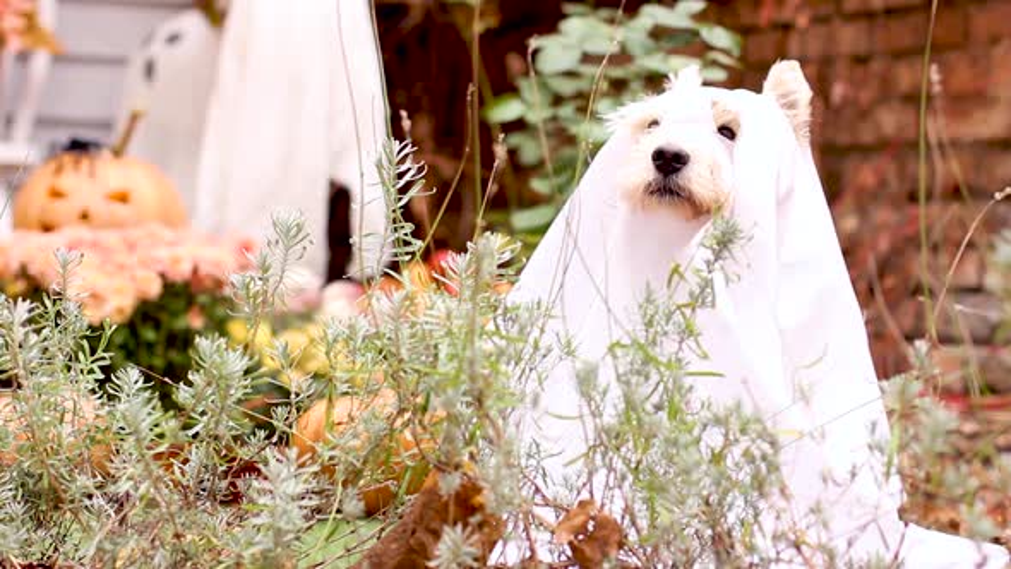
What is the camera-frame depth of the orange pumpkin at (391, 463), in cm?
392.5
